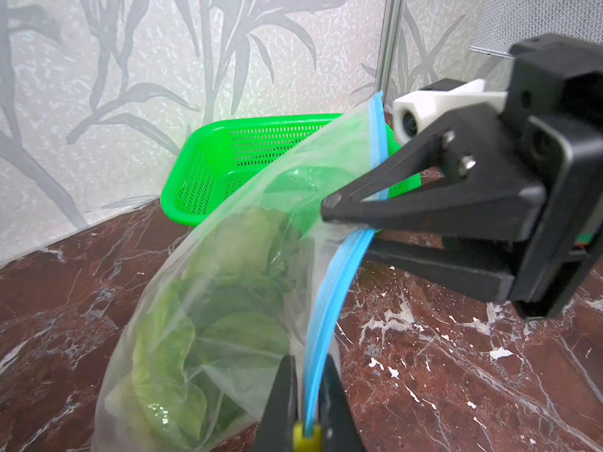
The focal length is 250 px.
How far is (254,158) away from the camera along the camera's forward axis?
54.8cm

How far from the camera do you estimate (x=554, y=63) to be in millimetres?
82

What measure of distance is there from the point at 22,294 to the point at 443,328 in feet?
1.94

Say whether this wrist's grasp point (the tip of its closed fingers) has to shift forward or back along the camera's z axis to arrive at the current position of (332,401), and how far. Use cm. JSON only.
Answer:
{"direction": "back", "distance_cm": 2.5}

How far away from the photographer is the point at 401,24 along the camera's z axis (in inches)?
25.97

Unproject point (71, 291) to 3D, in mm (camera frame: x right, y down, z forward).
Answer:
(-334, 89, 385)

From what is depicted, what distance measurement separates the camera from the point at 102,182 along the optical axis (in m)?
0.48

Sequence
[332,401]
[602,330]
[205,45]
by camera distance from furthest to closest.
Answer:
[205,45] > [602,330] > [332,401]

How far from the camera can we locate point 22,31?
34.2 cm

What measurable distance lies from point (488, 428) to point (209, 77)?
2.105 feet

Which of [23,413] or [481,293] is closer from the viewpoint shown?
[481,293]

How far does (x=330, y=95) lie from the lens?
27.38 inches

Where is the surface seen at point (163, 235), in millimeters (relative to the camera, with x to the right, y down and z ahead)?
(-238, 15, 451)

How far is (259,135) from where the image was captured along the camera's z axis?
0.52 m

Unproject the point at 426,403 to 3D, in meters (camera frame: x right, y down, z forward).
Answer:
(0.135, 0.179, 0.267)

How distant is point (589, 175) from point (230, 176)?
53.5 centimetres

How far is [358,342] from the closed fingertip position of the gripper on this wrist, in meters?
0.24

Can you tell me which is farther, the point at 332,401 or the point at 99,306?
the point at 99,306

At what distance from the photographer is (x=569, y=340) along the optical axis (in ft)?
0.98

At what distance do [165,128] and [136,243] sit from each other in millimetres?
212

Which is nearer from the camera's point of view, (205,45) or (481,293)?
(481,293)

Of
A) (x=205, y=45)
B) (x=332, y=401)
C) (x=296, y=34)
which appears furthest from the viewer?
(x=296, y=34)

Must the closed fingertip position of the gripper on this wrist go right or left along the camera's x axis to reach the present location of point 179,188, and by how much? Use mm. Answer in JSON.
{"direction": "left", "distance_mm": 187}

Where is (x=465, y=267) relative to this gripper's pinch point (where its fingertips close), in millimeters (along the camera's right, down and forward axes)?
(63, -34, 6)

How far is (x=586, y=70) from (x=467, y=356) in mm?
314

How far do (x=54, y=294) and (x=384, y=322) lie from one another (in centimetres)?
47.0

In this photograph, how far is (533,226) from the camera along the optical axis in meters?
0.08
